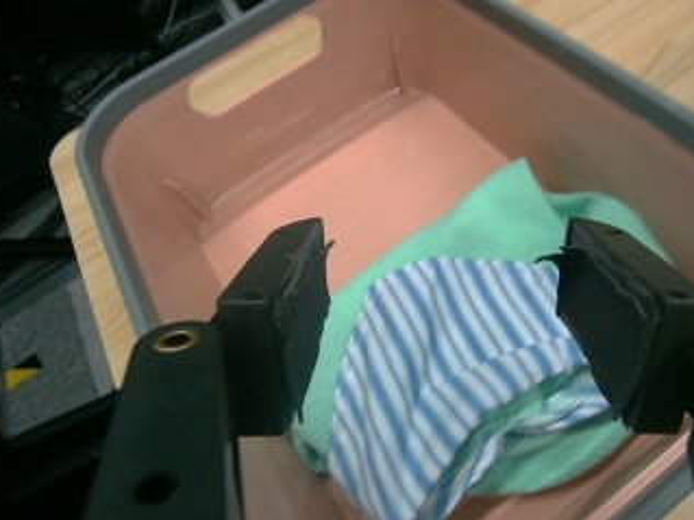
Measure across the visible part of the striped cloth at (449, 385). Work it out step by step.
Actual size ≈ 9.2 cm
Edge pixels: (405, 269), (483, 474)
Size in pixels = √((483 - 405)² + (474 - 269)²) = 219 px
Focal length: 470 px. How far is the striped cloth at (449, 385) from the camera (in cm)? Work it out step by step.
Depth = focal length × actual size / size in pixels = 470 × 9.2 / 219 = 19.7 cm
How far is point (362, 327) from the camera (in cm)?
21.1
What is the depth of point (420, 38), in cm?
27.5
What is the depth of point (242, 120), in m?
0.27
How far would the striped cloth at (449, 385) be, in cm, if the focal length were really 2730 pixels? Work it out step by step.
Depth = focal length × actual size / size in pixels = 2730 × 9.2 / 219 = 114.7 cm
